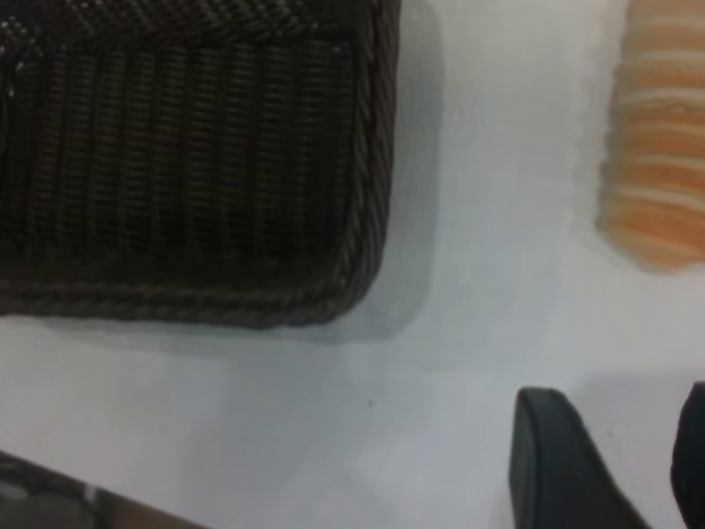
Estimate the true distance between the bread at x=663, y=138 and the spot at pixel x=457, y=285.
About 11.6 centimeters, straight-line.
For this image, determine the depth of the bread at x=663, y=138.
Maybe 30.0 centimeters.
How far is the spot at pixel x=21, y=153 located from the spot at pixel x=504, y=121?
Around 28.8 centimeters, point to point.
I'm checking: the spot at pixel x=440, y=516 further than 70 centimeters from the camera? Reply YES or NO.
NO
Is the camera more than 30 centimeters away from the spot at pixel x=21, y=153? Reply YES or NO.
YES
